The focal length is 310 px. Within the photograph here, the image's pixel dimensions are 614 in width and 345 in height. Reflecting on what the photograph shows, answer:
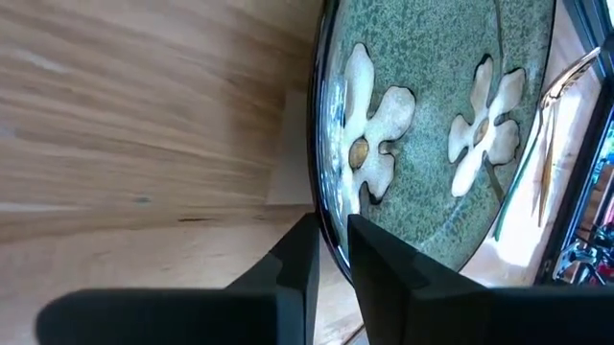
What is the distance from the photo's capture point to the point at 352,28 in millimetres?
110

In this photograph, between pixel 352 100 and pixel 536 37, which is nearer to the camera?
pixel 352 100

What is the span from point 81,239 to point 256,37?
7.4 centimetres

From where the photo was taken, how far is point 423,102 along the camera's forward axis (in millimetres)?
153

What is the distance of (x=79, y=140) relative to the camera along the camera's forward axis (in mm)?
73

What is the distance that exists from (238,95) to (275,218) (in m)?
0.05

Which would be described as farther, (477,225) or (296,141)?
(477,225)

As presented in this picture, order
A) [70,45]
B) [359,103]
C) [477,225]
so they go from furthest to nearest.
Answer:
[477,225]
[359,103]
[70,45]

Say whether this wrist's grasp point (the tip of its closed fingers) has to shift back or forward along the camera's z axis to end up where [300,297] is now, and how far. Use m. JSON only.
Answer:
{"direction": "back", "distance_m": 0.057}

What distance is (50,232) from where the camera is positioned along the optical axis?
0.241 feet

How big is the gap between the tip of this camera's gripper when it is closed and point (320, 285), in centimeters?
5.0

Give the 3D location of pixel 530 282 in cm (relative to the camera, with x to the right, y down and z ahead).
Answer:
(36.2, 17.5, 50.5)

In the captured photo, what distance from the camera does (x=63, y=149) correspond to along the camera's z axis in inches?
2.81

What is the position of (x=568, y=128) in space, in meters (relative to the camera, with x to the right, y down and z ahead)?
(0.349, -0.063, 0.414)

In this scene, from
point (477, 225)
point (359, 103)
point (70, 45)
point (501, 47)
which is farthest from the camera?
point (477, 225)

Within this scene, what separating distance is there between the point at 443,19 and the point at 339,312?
6.10 inches

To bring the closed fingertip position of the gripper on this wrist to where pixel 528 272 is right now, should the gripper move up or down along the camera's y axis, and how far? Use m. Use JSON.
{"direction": "down", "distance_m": 0.134}

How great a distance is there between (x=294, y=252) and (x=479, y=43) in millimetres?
164

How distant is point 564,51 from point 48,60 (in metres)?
0.41

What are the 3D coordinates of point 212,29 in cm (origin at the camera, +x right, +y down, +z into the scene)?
(-2.7, -4.1, 8.6)

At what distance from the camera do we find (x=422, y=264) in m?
0.07

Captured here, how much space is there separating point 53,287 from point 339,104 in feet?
0.32

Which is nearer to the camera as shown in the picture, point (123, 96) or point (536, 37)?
point (123, 96)

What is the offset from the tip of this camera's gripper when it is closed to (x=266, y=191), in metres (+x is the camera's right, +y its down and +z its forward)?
(-0.026, -0.013, 0.003)

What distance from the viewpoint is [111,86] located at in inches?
2.92

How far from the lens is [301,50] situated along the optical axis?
0.352ft

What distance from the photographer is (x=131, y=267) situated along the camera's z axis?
3.46 inches
